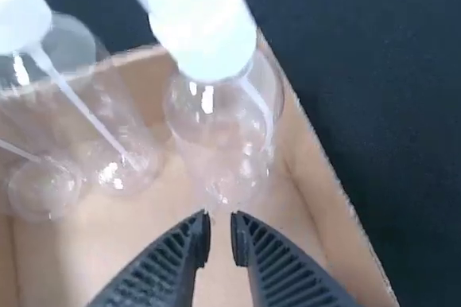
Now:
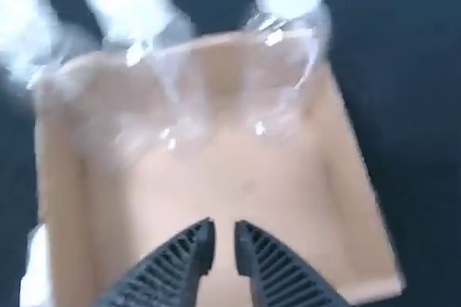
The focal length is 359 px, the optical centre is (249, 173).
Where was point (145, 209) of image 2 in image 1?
[85, 263]
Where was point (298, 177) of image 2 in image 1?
[265, 202]
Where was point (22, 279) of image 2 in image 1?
out of view
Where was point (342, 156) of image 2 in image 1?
[308, 169]
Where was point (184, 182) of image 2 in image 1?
[131, 224]
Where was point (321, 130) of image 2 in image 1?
[284, 145]
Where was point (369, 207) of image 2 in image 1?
[347, 226]
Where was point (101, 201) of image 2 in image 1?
[33, 260]
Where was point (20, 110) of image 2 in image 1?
out of view
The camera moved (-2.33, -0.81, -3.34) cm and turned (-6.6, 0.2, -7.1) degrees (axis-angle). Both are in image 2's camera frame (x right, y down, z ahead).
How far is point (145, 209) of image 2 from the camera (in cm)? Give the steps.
In image 1: (85, 263)
Lens distortion: small
Corrected for the turn = (85, 263) rotated by (6.6, -0.2, 7.1) degrees = (79, 200)
Parallax in x = 79 − 145 = -66 px
Pixels from centre = 79 − 249 = -170 px
Depth = (focal length × move right − pixels from centre × move ahead) / parallax = (359 × (-2.33) − (-170) × (-3.34)) / (-66) = (-836.47 − 567.8) / (-66) = -1404.27 / (-66) = 21.3 cm
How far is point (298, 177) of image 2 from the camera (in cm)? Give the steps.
In image 1: (265, 202)
Lens distortion: small
Corrected for the turn = (265, 202) rotated by (6.6, -0.2, 7.1) degrees = (263, 162)
Parallax in x = 263 − 298 = -35 px
Pixels from centre = 263 − 249 = 14 px
Depth = (focal length × move right − pixels from centre × move ahead) / parallax = (359 × (-2.33) − 14 × (-3.34)) / (-35) = (-836.47 − (-46.76)) / (-35) = -789.71 / (-35) = 22.6 cm
